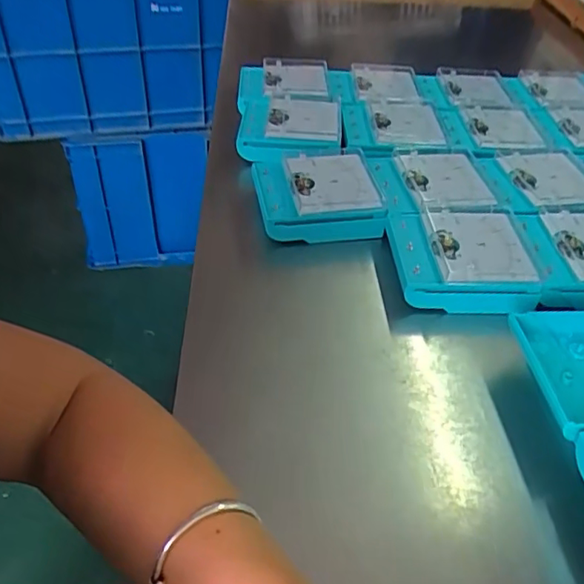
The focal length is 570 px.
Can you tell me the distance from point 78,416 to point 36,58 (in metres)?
1.150

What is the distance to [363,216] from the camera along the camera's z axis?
525 millimetres

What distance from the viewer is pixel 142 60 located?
4.161 ft

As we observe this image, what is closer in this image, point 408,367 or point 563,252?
point 408,367

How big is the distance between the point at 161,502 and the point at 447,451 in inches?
7.54

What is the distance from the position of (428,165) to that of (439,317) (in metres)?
0.182

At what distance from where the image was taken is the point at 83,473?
0.994 ft

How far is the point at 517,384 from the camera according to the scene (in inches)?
17.31

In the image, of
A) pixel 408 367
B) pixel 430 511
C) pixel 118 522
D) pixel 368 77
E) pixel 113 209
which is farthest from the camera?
pixel 113 209

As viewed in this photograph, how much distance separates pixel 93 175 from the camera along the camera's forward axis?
1.458 meters

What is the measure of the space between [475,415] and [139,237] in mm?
1331

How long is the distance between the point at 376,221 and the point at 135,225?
1.162m

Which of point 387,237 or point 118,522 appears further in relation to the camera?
point 387,237

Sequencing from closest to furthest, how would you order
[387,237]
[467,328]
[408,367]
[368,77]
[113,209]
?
1. [408,367]
2. [467,328]
3. [387,237]
4. [368,77]
5. [113,209]

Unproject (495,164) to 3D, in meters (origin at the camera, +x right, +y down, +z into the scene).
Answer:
(0.220, -0.137, 0.611)

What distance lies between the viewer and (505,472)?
367 millimetres

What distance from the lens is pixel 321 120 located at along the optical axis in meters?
0.642

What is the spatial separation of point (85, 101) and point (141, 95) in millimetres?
129

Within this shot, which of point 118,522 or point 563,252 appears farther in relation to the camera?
point 563,252

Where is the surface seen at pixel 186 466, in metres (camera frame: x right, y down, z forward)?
(-0.057, 0.094, 0.304)

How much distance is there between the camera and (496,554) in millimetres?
334

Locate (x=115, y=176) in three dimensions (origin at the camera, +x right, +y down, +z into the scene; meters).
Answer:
(-0.453, -0.298, 1.455)

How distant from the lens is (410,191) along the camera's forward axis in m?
0.557
